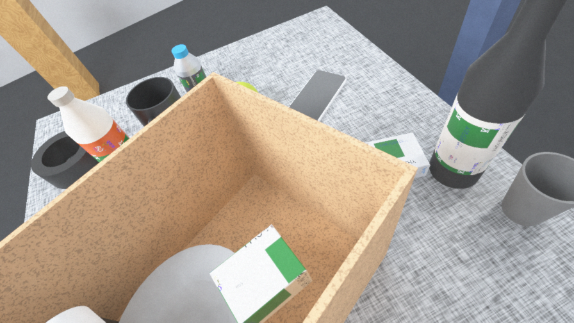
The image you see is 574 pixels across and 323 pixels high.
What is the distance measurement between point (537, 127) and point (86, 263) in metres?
1.621

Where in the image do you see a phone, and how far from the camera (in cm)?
(318, 94), 62.2 cm

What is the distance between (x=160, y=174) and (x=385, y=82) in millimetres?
481

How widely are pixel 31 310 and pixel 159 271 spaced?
125mm

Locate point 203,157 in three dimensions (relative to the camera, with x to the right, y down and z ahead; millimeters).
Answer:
(-116, -6, 411)

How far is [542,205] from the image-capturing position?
1.183 ft

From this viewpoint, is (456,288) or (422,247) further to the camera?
(422,247)

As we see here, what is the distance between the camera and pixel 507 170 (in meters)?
0.470

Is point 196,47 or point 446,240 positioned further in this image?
point 196,47

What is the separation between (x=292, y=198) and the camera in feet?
1.621

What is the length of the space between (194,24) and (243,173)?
6.943 feet

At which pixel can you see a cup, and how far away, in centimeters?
[547, 180], 40.4 centimeters

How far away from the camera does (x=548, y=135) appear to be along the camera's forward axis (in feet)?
4.071

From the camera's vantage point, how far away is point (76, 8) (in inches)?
83.03

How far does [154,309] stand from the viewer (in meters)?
0.347

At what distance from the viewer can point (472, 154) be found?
1.295 feet

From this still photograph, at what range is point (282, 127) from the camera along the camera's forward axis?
0.337 m

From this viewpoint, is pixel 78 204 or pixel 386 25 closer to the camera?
pixel 78 204

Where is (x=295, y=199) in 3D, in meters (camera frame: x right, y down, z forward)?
(0.013, 0.063, 0.491)

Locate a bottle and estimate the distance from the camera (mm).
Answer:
(88, 124), 464 mm
